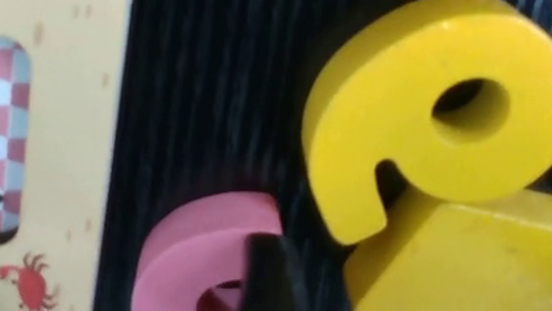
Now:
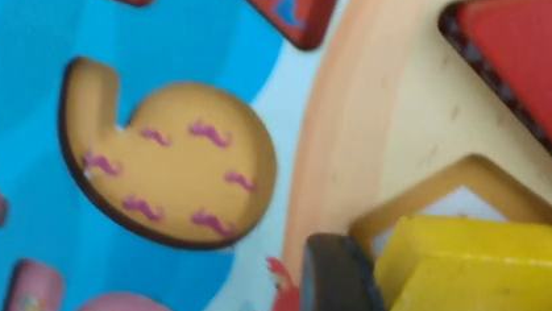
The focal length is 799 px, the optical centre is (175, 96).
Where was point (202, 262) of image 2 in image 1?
out of view
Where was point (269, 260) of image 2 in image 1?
out of view
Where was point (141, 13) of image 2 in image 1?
out of view
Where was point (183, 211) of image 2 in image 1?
out of view
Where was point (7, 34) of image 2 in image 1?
out of view
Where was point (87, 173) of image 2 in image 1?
out of view
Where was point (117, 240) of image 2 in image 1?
out of view
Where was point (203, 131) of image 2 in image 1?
out of view
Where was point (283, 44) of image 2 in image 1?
out of view
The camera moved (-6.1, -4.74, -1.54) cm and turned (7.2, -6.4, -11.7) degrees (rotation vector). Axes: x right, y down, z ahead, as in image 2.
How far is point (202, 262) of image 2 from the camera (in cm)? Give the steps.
Match in image 1: out of view, so can't triangulate
Estimated depth: about 13.4 cm
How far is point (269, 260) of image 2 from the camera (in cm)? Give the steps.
Match in image 1: out of view, so can't triangulate
Estimated depth: about 13.2 cm
